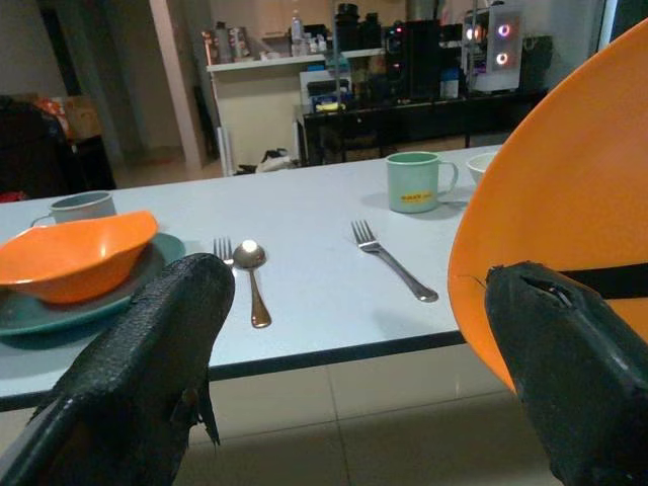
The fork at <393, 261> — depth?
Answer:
about 48.3 cm
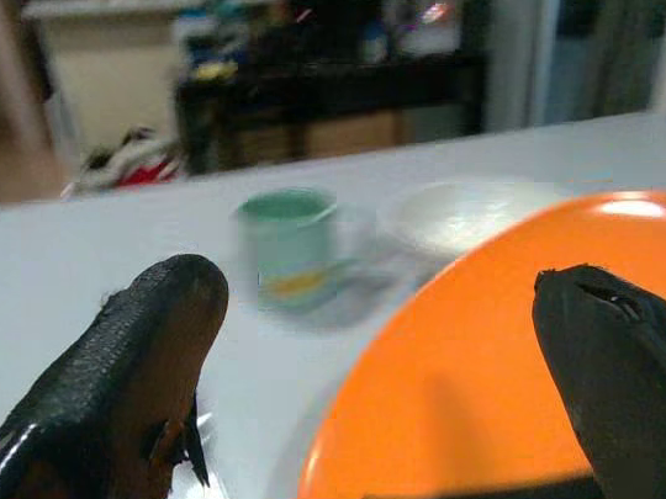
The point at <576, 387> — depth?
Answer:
about 8.4 cm
